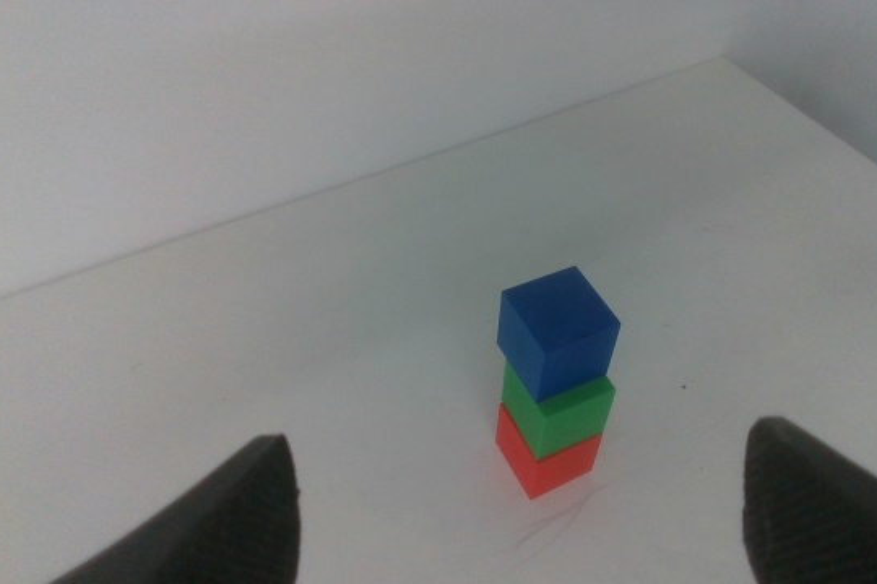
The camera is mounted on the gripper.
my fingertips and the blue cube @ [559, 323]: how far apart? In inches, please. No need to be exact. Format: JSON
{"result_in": 11}
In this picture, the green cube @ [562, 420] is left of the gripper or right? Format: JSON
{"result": "right"}
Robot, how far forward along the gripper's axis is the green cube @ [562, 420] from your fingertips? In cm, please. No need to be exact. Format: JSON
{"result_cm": 28}
